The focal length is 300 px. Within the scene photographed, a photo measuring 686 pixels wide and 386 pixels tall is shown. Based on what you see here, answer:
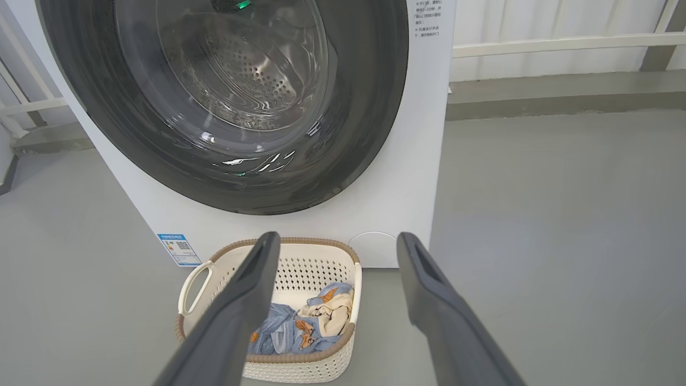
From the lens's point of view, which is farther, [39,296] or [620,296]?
[39,296]

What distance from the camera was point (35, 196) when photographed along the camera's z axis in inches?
41.87

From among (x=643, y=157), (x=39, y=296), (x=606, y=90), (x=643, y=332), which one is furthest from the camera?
(x=606, y=90)

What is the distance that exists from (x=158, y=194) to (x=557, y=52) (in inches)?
57.78

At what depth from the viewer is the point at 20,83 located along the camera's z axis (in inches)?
48.58

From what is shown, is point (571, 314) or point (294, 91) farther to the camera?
point (571, 314)

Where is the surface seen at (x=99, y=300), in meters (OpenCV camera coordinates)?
(-0.562, 0.248, 0.641)

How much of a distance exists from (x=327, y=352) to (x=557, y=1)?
1.34m

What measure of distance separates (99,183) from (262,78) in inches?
41.26

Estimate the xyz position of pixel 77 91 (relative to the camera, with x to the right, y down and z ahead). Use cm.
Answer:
(-37.3, -14.3, 38.6)

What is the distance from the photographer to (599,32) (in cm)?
107.7

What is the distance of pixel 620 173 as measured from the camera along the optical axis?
816 millimetres

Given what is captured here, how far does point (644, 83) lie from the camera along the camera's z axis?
3.633ft

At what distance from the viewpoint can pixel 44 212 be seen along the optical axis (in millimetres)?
967

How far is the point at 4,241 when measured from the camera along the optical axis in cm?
85.3

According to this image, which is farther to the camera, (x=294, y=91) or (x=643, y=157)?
(x=643, y=157)

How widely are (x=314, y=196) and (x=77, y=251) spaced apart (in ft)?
2.60

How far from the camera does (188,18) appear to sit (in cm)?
38.9

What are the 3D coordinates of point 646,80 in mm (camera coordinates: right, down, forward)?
(1151, -428, 1129)

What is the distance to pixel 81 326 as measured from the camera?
1.934 ft

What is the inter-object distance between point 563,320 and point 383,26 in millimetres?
555

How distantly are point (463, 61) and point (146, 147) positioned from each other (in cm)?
122.5

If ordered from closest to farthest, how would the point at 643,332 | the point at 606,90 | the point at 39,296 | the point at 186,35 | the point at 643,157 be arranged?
the point at 186,35
the point at 643,332
the point at 39,296
the point at 643,157
the point at 606,90
